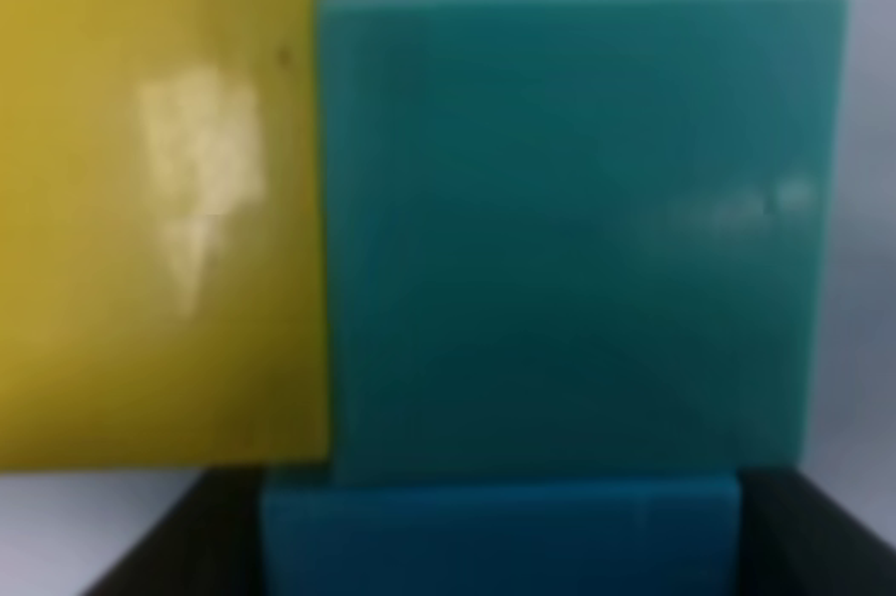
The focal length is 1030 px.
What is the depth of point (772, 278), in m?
0.09
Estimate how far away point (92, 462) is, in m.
0.09
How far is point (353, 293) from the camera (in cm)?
8.4
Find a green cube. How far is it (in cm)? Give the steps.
Location: (573, 222)
Opposite edges: (329, 224), (825, 224)
Size in pixels = 825 − 329 = 496 px
Actual size ≈ 4.0 cm
Depth = focal length × actual size / size in pixels = 1030 × 4.0 / 496 = 8.3 cm
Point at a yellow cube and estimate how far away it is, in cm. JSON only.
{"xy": [106, 213], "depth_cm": 8.1}
